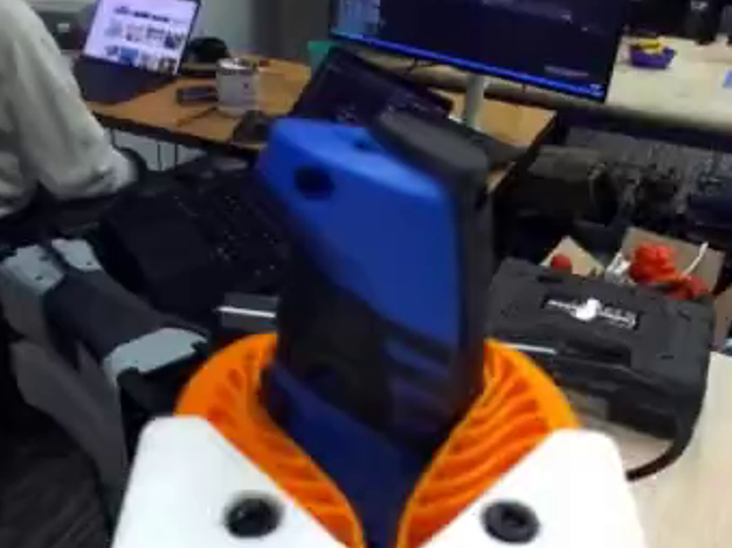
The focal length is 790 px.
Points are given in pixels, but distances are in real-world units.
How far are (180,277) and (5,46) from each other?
0.698 metres

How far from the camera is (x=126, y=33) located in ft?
6.465

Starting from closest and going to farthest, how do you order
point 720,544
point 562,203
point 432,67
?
point 720,544, point 432,67, point 562,203

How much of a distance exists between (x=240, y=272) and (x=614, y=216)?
2.099 metres

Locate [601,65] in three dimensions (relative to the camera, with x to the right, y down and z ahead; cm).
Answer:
(41.9, -37.1, 142.6)

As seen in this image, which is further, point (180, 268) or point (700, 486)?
point (180, 268)

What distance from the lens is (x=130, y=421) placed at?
0.414 meters

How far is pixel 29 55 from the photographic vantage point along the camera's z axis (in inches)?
54.25

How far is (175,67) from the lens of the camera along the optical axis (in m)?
1.934

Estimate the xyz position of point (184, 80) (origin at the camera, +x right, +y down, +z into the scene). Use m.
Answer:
(-0.440, -0.469, 1.925)

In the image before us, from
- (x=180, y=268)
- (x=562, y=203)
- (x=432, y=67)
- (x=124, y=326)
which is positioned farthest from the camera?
(x=562, y=203)

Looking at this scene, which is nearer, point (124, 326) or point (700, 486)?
point (124, 326)

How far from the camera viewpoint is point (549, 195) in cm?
277.2

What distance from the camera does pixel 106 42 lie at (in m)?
1.990

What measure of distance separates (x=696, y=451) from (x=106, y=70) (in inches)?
67.61

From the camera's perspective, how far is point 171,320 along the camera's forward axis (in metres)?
0.465

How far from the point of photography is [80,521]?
1.680m

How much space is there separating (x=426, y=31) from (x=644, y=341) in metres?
1.018

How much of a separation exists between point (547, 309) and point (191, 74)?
142.5 cm

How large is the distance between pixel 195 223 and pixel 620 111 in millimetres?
1358

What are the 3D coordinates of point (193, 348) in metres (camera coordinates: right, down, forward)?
(-0.096, 0.041, 0.436)

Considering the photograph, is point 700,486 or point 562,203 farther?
point 562,203

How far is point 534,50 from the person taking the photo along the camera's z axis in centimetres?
148.6
